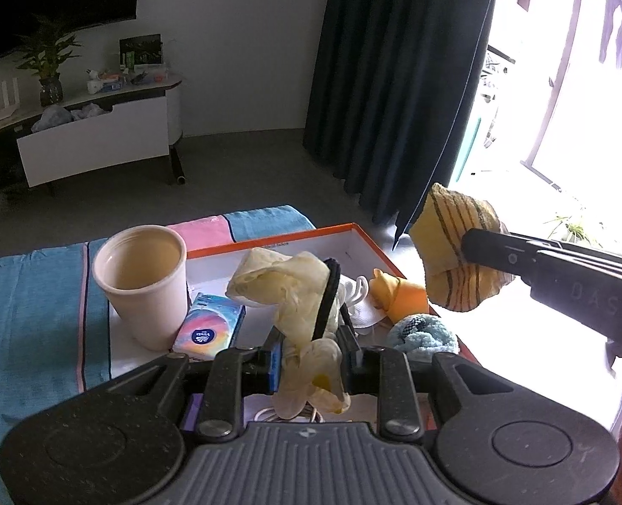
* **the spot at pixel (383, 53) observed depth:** 0.914 metres.
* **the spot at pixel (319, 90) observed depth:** 1.331 metres.
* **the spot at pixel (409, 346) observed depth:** 0.220 metres.
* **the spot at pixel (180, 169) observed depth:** 1.256 metres.
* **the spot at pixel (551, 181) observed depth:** 1.589 metres.
